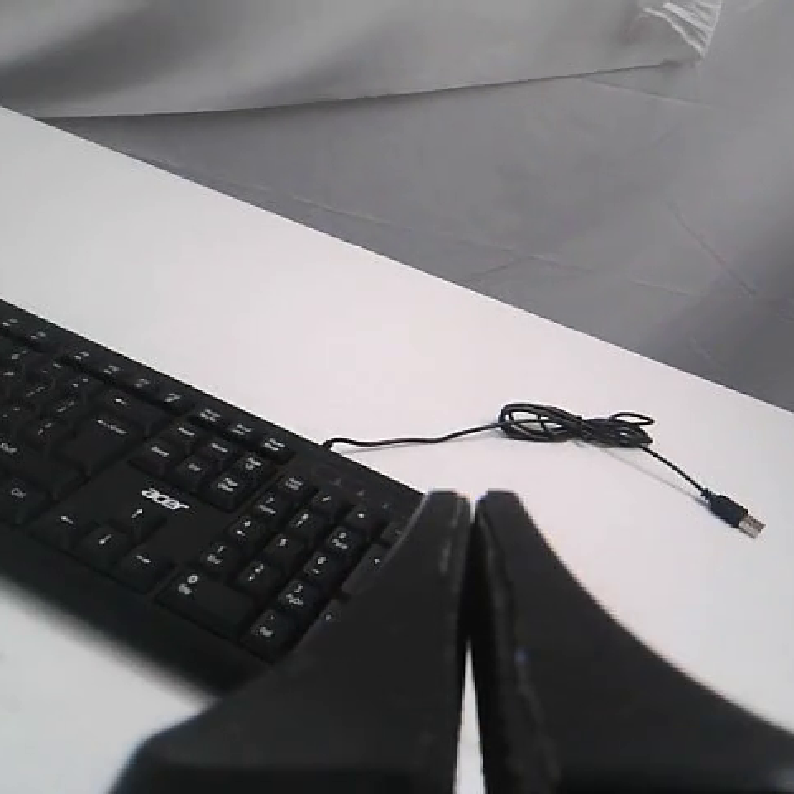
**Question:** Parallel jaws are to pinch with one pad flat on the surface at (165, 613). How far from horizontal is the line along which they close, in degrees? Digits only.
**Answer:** 65

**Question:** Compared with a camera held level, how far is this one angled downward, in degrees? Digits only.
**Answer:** 31

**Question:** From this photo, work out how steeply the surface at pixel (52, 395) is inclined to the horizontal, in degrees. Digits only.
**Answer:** 2

